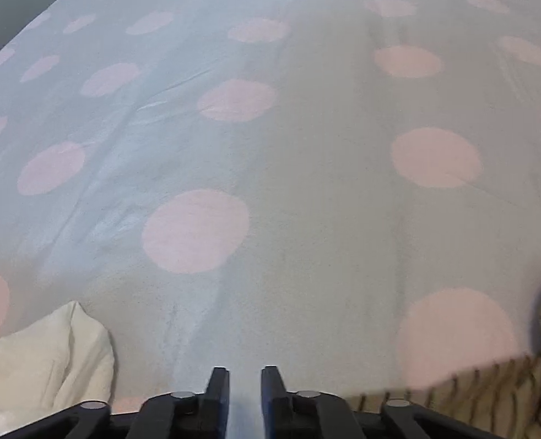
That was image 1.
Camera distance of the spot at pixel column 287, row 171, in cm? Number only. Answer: 30.3
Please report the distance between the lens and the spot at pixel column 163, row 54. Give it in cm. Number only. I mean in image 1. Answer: 45.3
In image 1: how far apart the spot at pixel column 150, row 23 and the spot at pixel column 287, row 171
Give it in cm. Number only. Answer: 38.1
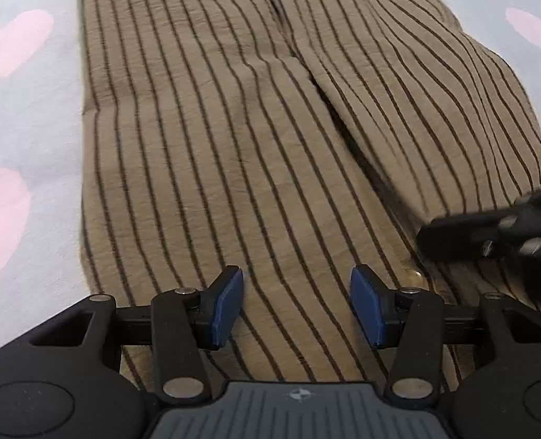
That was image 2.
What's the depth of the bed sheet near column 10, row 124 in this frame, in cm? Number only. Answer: 21.3
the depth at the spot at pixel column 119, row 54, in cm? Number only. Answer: 21.8
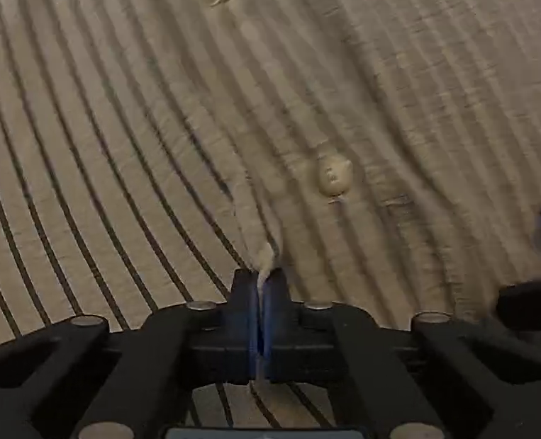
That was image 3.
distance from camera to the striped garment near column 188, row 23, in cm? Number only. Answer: 20.9
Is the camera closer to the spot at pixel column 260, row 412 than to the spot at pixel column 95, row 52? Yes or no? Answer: yes
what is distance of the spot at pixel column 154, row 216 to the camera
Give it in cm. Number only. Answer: 18.1
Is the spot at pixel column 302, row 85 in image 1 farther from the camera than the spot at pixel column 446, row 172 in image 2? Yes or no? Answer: yes
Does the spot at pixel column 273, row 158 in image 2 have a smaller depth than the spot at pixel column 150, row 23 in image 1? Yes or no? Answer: yes
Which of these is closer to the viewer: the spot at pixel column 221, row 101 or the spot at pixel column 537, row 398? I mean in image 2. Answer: spot at pixel column 537, row 398
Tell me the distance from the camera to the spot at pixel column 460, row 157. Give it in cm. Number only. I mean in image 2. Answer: 19.6
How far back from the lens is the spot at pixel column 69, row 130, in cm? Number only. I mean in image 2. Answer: 21.5
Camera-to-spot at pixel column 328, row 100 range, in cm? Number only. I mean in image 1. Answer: 35.5
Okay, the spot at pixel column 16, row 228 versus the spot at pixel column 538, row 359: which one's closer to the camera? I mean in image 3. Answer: spot at pixel column 538, row 359
